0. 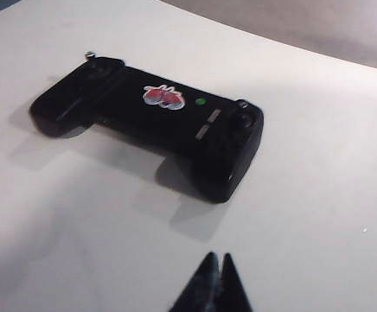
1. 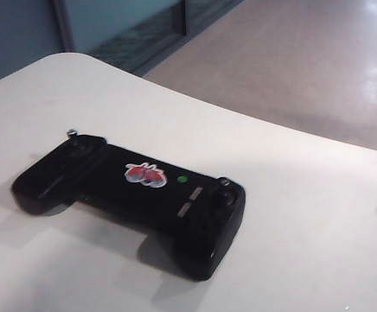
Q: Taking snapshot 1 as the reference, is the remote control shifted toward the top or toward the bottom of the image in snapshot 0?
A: toward the top
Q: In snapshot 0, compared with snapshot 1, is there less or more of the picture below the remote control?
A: more
